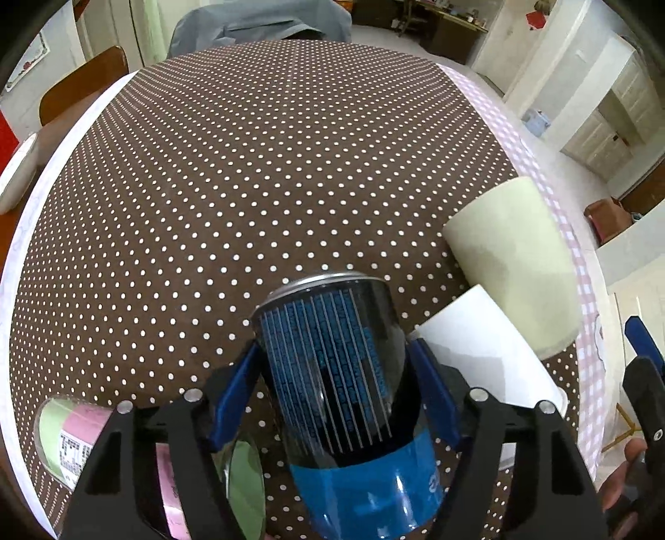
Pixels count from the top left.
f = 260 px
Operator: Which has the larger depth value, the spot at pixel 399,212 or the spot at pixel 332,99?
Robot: The spot at pixel 332,99
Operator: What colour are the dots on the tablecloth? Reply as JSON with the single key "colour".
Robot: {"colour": "white"}
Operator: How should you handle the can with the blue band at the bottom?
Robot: Grip it gently around its sides and keep it upright, so it doesn't dent or spill.
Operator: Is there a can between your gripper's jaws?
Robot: Yes, there is.
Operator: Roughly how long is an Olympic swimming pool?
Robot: An Olympic swimming pool is 50 metres long.
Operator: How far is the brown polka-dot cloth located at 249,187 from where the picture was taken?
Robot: 171 millimeters
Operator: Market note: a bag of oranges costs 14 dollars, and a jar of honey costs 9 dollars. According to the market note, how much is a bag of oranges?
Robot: A bag of oranges costs 14 dollars.
